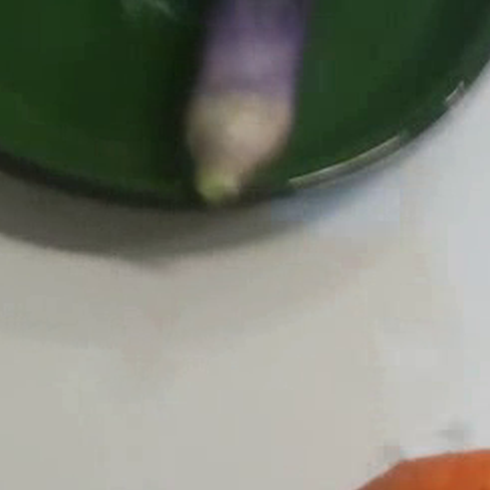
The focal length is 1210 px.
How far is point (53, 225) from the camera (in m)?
0.366
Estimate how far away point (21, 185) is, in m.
0.369
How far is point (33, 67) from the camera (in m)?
0.378
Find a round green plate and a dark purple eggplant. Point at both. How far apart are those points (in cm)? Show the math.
Round green plate: pixel (23, 3), depth ≈ 38.5 cm
Dark purple eggplant: pixel (246, 89), depth ≈ 35.1 cm
Difference in the image plane ≈ 7.9 cm
Depth difference = 38.5 − 35.1 = 3.4 cm
Total distance = √(difference in the image plane² + depth difference²) = √(7.9² + 3.4²) = 8.6 cm
